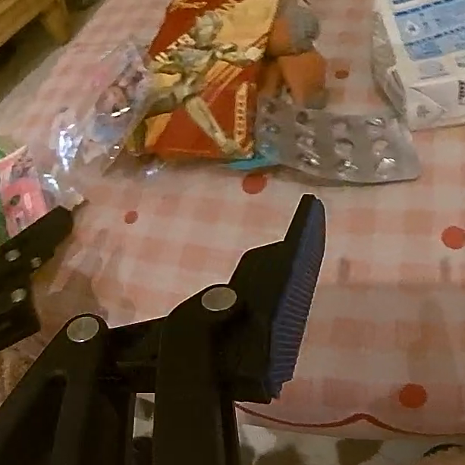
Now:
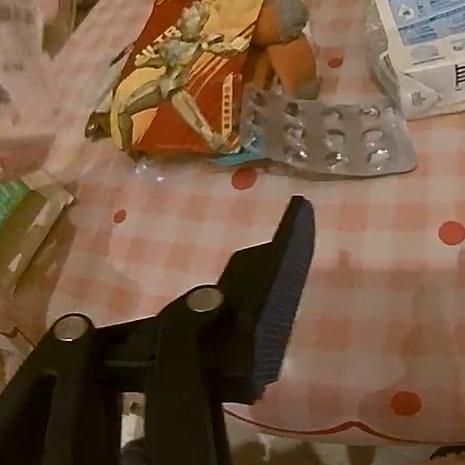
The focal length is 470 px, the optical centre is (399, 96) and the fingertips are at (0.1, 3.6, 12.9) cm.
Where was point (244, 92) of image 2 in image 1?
[258, 101]
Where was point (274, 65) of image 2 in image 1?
[285, 75]
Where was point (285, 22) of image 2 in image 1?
[298, 35]
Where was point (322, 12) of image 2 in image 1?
[330, 25]
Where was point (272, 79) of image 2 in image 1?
[282, 88]
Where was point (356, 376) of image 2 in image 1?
[365, 372]
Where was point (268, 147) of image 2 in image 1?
[281, 154]
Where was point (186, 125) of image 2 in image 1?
[200, 130]
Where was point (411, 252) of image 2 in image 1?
[417, 256]
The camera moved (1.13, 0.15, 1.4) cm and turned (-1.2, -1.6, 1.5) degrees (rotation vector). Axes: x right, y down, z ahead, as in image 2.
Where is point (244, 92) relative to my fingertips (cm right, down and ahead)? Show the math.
Same point in image 1: (258, 101)
Lens distortion: small
Without the rotation = (258, 101) rotated by (1.2, 1.6, -1.5) degrees = (272, 95)
Shift in x = 272 - 244 = 28 px
Pixels from centre = 272 - 399 = -127 px
Depth = (focal length × move right - pixels from centre × move ahead) / shift = (470 × 1.13 - (-127) × 1.4) / 28 = (531.1 - (-177.8)) / 28 = 708.9 / 28 = 25.3 cm
Right of the camera ≈ -8.7 cm
Down from the camera ≈ -0.2 cm
From the fingertips = (right, down, depth) - fingertips = (-8.7, -0.2, 25.3) - (0.1, 3.6, 12.9) = (-8.8, -3.8, 12.4) cm
Between the fingers? no
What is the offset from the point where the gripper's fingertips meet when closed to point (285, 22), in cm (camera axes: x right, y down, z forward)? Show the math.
Same point in image 1: (298, 35)
Lens distortion: small
Without the rotation = (298, 35) rotated by (1.2, 1.6, -1.5) degrees = (310, 28)
Shift in x = 310 - 285 = 25 px
Pixels from centre = 310 - 399 = -89 px
Depth = (focal length × move right - pixels from centre × move ahead) / shift = (470 × 1.13 - (-89) × 1.4) / 25 = (531.1 - (-124.6)) / 25 = 655.7 / 25 = 26.2 cm
Right of the camera ≈ -6.6 cm
Down from the camera ≈ -4.3 cm
From the fingertips = (right, down, depth) - fingertips = (-6.6, -4.3, 26.2) - (0.1, 3.6, 12.9) = (-6.7, -7.9, 13.3) cm
Between the fingers? no
